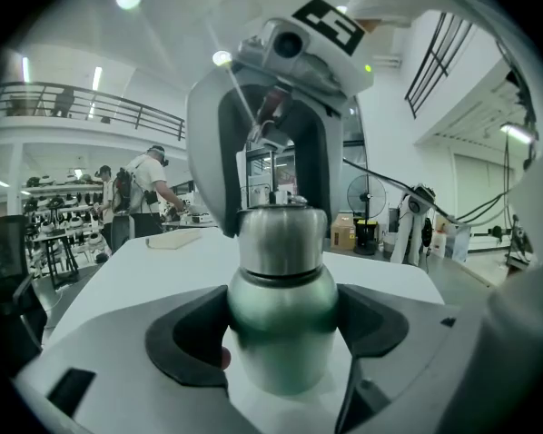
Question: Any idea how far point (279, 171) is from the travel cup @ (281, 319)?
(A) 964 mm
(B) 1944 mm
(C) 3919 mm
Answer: C

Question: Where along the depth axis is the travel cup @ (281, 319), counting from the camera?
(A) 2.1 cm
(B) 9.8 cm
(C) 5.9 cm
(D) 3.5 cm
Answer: C

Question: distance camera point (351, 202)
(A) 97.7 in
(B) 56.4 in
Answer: A

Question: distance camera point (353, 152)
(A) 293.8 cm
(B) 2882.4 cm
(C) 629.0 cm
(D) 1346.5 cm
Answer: A

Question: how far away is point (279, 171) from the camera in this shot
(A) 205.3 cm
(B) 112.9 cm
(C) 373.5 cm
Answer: C

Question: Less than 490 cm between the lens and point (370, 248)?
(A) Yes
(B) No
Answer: A

